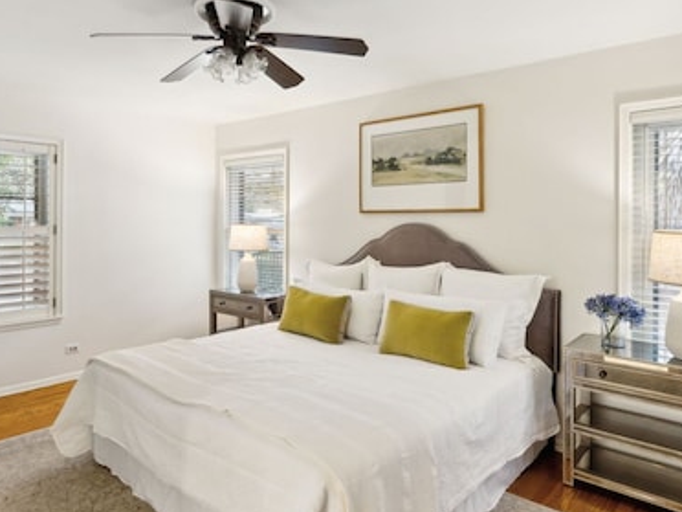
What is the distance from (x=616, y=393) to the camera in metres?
2.75

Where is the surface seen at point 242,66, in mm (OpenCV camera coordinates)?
(-476, -912, 2421)

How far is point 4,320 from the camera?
4015 millimetres

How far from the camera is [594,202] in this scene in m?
3.19

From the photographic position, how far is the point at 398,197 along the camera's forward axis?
410 centimetres

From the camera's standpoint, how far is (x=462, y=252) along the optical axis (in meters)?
3.70

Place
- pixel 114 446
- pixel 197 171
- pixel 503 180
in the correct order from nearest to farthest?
pixel 114 446, pixel 503 180, pixel 197 171

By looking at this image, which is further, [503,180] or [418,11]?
[503,180]

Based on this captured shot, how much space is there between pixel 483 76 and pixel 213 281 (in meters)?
3.46

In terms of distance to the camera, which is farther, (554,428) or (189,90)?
(189,90)

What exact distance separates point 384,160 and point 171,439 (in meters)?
2.70

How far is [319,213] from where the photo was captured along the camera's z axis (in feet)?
15.3

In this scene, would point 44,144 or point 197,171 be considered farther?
point 197,171

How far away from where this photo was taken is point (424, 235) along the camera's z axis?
12.8 feet

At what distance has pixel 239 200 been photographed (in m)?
5.42

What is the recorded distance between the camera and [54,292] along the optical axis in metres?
4.33

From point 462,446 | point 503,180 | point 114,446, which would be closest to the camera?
point 462,446

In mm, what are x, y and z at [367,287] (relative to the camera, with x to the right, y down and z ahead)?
(196, 235, 3974)

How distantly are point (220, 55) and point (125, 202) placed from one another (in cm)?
283

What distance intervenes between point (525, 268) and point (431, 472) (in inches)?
72.7

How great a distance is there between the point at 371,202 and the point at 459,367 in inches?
71.2

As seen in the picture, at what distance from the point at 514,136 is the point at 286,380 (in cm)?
222

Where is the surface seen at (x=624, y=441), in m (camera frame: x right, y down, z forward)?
(1.44, 0.94, 2.74)
